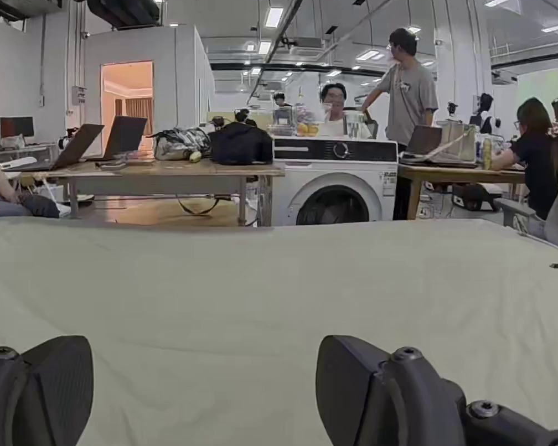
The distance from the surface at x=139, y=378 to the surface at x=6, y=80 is 5.84 m.
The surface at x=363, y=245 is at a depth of 0.85 m.
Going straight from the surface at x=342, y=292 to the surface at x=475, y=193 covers 4.02 m.
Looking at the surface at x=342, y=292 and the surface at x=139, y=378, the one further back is the surface at x=342, y=292.
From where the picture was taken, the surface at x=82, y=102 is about 4.96 m away.
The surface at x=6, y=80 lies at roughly 3.44 m from the camera.
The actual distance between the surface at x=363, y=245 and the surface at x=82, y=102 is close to 6.22 m.
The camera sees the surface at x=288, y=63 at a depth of 8.04 m.
